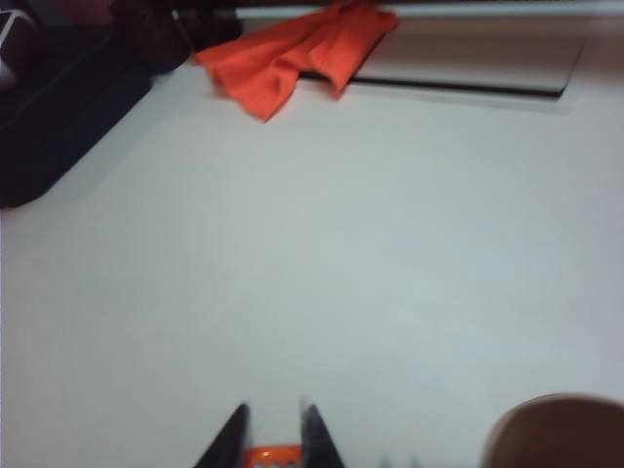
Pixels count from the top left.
Can you tell if the spot at pixel (268, 396) is more than 500 millimetres away from the camera? Yes or no?
No
What's the range from the camera to the spot at pixel (552, 294)?
286 millimetres
Along the viewing direction, how far away is the spot at pixel (395, 442)?
258 millimetres
What's the straight distance from the spot at pixel (137, 118) over to the spot at pixel (9, 33)?
193 millimetres
Estimate, in the real 3D scene, the distance from the spot at pixel (12, 180) to the spot at pixel (80, 71).
154 millimetres
